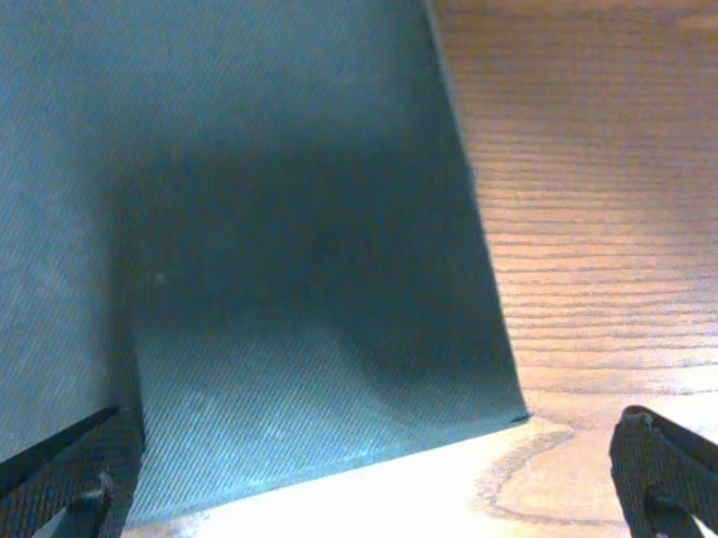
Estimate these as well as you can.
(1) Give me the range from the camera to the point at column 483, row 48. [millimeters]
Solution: 192
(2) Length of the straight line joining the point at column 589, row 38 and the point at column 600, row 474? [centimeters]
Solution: 19.9
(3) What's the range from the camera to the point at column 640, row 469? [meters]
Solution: 0.087
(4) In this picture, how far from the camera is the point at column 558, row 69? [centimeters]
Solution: 19.6
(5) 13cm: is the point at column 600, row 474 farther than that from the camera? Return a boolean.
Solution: true
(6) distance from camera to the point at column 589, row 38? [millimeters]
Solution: 195
